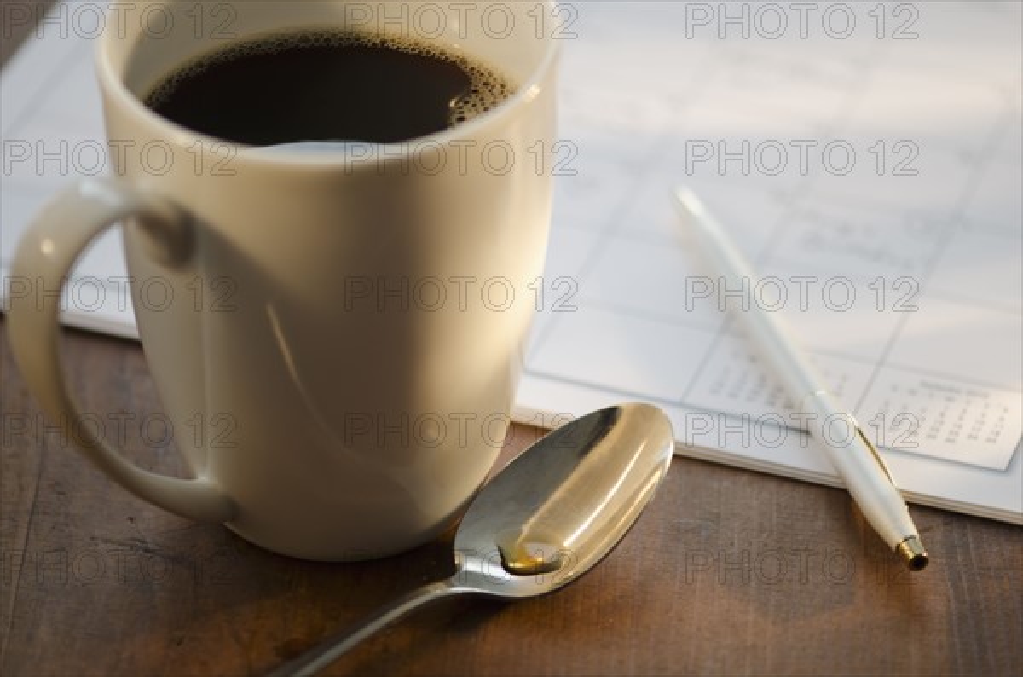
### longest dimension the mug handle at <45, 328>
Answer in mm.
64

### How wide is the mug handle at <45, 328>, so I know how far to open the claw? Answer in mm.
40

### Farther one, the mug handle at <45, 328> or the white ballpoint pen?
white ballpoint pen

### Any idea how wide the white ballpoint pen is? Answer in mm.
8

